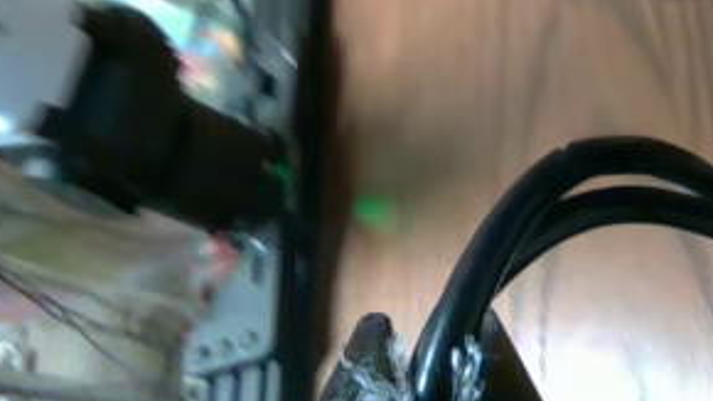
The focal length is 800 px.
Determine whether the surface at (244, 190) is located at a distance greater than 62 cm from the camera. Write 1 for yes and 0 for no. 0
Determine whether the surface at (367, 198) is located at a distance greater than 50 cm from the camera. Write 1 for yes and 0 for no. 0
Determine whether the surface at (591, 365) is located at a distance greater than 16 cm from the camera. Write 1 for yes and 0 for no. 1
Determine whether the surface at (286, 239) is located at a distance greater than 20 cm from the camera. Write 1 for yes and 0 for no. 1
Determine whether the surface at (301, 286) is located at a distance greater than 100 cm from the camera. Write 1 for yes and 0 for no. 0
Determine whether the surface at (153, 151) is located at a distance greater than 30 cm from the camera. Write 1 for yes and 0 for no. 1
